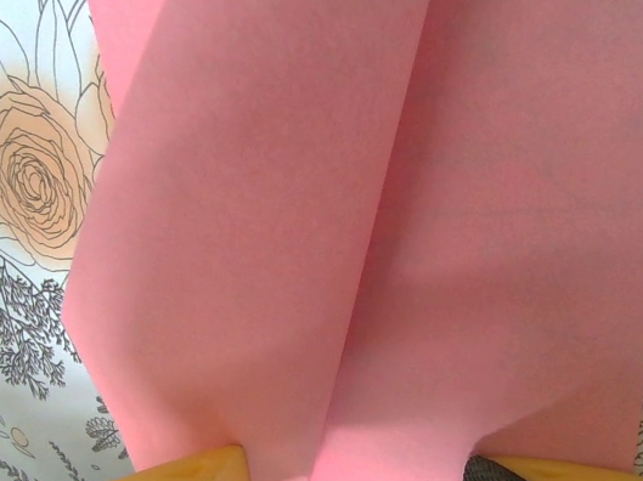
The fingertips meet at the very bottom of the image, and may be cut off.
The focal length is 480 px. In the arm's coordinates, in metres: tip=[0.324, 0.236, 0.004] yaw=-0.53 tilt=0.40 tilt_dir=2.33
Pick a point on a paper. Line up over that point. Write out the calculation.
Paper: at (501, 316)
Where the gripper would land: (377, 459)
Gap right in the picture ≈ 0.021 m
Gap up in the picture ≈ 0.035 m
Picture right, in the arm's axes = (cos(yaw), sin(yaw)) = (cos(-0.53), sin(-0.53)) = (0.863, -0.506)
Picture up, in the arm's axes = (-sin(yaw), cos(yaw)) = (0.506, 0.863)
Move = gap right × picture right + gap up × picture up = 0.021 × (0.863, -0.506) + 0.035 × (0.506, 0.863) = (0.036, 0.020) m
Goal = tip + move = (0.324, 0.236) + (0.036, 0.020) = (0.360, 0.256) m
Length of the move = √(0.036² + 0.020²) = 0.041 m
Lined up before moving (within 0.02 m)? 0.041 ≥ 0.02, so no
